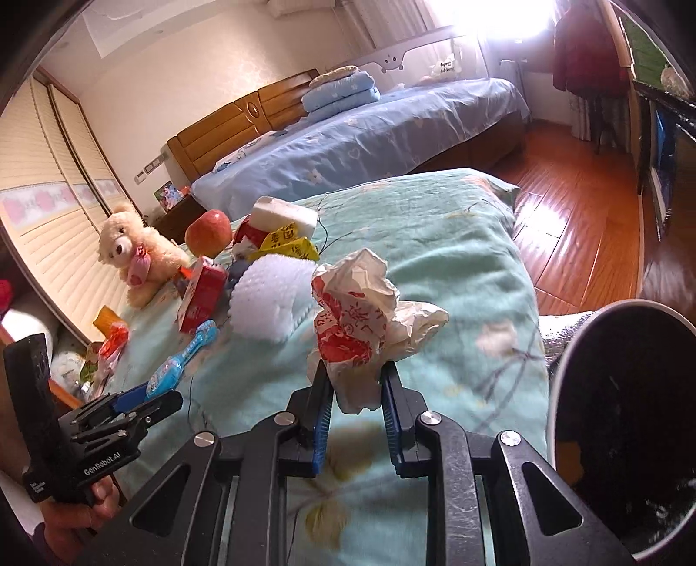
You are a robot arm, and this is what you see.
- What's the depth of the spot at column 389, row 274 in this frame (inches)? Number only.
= 8.7
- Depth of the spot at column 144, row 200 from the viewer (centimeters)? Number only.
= 181.9
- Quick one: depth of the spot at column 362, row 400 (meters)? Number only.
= 0.110
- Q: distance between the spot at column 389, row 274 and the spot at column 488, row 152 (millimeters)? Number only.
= 1297
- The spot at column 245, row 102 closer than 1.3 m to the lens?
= nope
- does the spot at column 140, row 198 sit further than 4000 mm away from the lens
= nope
